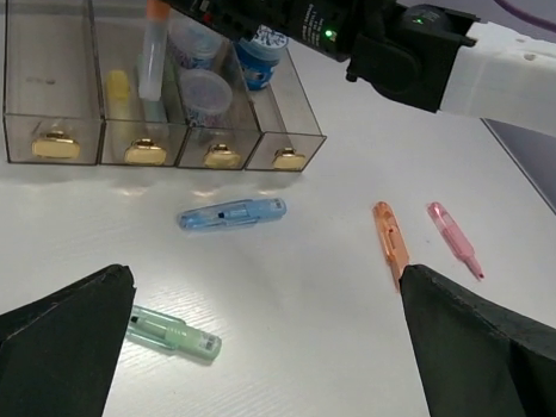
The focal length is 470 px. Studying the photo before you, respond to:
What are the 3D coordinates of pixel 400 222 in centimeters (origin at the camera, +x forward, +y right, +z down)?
(59.7, 15.7, 1.8)

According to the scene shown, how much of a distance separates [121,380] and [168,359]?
0.041 meters

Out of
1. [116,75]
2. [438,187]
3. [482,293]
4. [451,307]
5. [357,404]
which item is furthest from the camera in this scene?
[438,187]

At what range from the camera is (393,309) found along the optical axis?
1.683 ft

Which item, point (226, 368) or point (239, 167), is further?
point (239, 167)

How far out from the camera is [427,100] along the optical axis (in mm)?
355

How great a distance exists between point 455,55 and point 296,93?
0.886ft

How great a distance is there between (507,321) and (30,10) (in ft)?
1.971

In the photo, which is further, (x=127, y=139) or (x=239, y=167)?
(x=239, y=167)

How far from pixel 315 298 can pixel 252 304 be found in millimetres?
71

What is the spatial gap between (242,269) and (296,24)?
232mm

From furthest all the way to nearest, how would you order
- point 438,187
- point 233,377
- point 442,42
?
point 438,187 → point 233,377 → point 442,42

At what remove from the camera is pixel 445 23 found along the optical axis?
34.7 cm

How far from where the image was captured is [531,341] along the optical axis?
81 mm

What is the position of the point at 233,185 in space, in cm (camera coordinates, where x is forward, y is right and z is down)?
(52.0, -4.9, -2.5)

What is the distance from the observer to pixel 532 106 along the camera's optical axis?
0.327 metres

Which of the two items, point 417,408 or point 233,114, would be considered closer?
point 417,408

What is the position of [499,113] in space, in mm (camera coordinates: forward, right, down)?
(340, 162, -69)

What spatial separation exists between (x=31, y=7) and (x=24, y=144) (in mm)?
214

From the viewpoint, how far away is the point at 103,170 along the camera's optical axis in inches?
18.31

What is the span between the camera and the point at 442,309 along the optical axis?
0.113 m

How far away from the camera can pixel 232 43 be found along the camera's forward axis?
0.573m

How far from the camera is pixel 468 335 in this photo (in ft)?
0.318
